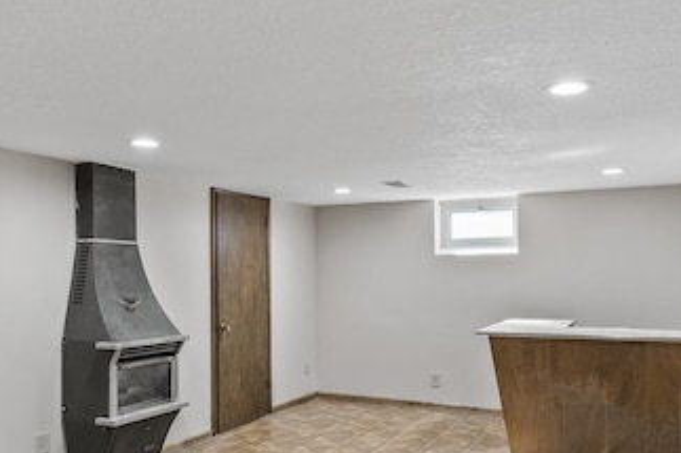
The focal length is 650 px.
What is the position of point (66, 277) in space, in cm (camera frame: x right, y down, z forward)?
(-170, 32, 403)

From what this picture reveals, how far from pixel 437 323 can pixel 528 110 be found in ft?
12.0

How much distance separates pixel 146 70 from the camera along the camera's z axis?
2270 millimetres

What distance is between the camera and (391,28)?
75.1 inches

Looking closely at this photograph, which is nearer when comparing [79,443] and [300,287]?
[79,443]

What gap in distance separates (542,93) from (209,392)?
3.70 metres

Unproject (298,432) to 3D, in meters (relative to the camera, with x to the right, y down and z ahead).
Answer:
(-0.35, 1.71, 5.27)

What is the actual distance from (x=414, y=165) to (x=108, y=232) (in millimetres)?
2006

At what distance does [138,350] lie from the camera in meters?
3.93

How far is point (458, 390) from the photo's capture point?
240 inches

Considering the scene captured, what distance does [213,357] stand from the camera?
5.26m

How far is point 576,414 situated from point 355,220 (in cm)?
315

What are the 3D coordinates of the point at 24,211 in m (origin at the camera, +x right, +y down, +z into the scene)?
(-1.83, -0.08, 3.79)

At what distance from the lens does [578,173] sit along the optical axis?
4.75 metres

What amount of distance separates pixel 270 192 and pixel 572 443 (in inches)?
122

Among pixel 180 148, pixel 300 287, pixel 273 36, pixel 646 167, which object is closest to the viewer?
pixel 273 36

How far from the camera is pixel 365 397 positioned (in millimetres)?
6502

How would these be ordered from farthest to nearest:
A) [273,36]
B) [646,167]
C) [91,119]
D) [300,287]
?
[300,287] → [646,167] → [91,119] → [273,36]

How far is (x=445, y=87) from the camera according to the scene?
252cm

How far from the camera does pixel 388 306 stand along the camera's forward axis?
21.1ft

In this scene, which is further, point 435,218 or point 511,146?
point 435,218

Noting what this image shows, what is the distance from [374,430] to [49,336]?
2713 mm

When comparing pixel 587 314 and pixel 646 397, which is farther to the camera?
pixel 587 314
